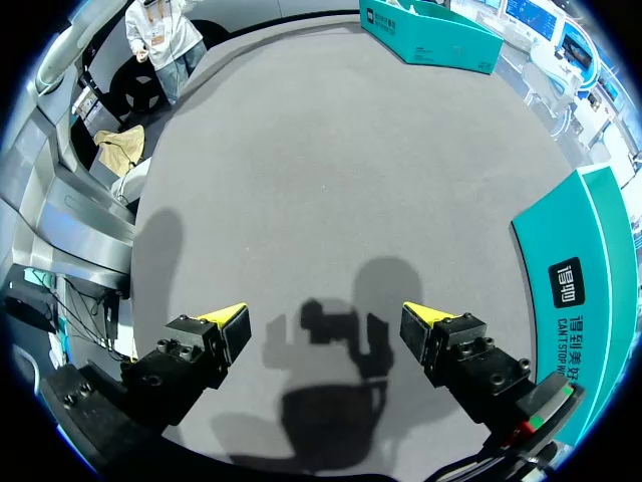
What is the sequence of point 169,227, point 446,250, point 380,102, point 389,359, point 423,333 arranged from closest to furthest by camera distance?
point 423,333
point 389,359
point 446,250
point 169,227
point 380,102

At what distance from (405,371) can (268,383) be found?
0.15 metres

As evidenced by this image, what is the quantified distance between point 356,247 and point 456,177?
174 mm

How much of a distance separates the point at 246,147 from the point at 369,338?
1.032ft

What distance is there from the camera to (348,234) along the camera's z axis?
0.23 m

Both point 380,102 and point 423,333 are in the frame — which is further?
point 380,102

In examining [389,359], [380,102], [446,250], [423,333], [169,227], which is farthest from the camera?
[380,102]

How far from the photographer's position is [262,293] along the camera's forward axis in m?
0.22

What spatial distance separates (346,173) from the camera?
0.26m

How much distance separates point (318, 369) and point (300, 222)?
0.17m

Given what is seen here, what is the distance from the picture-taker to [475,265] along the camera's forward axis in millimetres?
204

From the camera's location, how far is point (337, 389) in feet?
0.58

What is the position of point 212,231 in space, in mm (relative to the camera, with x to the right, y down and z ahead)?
(-152, 1, 256)

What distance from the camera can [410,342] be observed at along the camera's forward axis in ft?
0.31

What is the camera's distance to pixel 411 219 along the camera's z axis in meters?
0.23

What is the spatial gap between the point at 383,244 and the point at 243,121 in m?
0.32

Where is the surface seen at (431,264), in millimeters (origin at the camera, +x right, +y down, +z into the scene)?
(118, 37, 213)

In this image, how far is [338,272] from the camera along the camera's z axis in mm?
222

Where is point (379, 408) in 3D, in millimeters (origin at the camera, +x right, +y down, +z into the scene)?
(59, 191, 164)

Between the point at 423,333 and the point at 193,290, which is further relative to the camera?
the point at 193,290

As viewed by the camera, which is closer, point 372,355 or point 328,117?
point 372,355

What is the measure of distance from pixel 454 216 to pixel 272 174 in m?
0.24

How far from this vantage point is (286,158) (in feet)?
0.92
